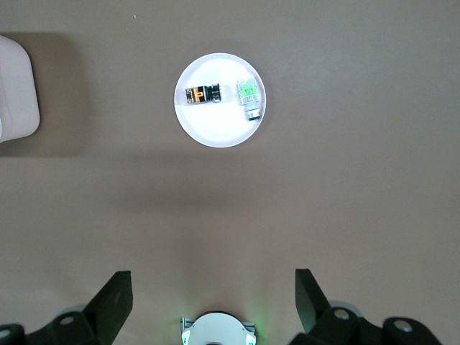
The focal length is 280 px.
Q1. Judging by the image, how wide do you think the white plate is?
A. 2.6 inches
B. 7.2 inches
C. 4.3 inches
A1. B

